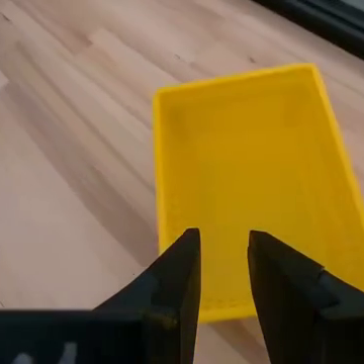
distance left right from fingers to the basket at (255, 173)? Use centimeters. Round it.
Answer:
It comes to 3 cm to the right.
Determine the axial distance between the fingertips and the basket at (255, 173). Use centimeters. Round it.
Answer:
15 cm from the fingertips.
